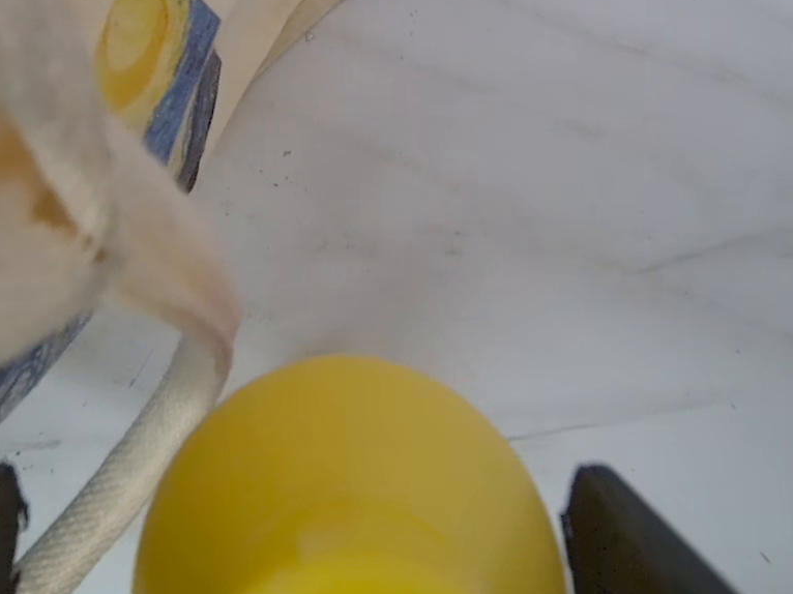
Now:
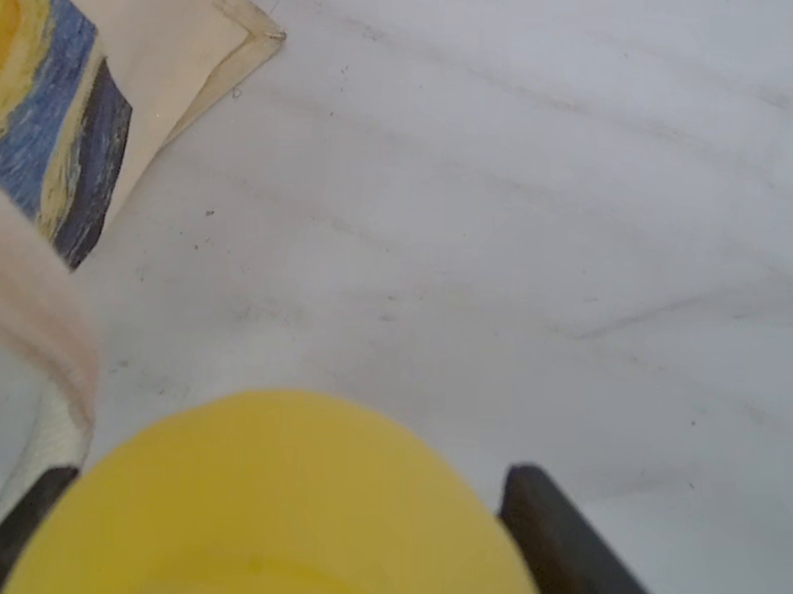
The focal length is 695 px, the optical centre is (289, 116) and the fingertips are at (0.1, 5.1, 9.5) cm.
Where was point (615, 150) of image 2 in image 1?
[677, 93]
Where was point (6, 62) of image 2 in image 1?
[156, 65]
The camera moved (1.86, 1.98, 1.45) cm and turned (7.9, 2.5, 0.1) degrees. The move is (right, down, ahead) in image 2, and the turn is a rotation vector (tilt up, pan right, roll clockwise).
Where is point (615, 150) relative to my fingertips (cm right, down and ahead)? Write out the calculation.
In image 1: (677, 93)
Lens distortion: small, but non-square pixels can throw off triangulation
Depth by eye ≈ 29.3 cm
Right of the camera = (x - centre x) × depth / focal length = (615 - 289) × 29.3 / 695 = 13.7 cm
Down from the camera = (y - centre y) × depth / focal length = (150 - 116) × 29.3 / 695 = 1.4 cm
Offset = (right, down, depth) - fingertips = (13.7, 1.4, 29.3) - (0.1, 5.1, 9.5) = (13.6, -3.7, 19.8) cm
If I closed now, would that point be between the fingertips? no
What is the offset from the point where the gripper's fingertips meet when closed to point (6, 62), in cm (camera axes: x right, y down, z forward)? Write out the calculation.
In image 1: (156, 65)
Lens distortion: small
Without the rotation = (156, 65) rotated by (-7.9, -2.5, -0.1) degrees = (124, 161)
Disparity in x = 124 - 6 = 118 px
Pixels from centre = 124 - 289 = -165 px
Depth = (focal length × move right - pixels from centre × move ahead) / disparity = (695 × 1.86 - (-165) × 1.45) / 118 = (1292.7 - (-239.25)) / 118 = 1531.95 / 118 = 13.0 cm
Right of the camera = (x - centre x) × depth / focal length = (6 - 289) × 13.0 / 695 = -5.3 cm
Down from the camera = (y - centre y) × depth / focal length = (62 - 116) × 13.0 / 695 = -1.0 cm
Offset = (right, down, depth) - fingertips = (-5.3, -1.0, 13.0) - (0.1, 5.1, 9.5) = (-5.4, -6.1, 3.5) cm
If I closed now, would that point be between the fingertips? no
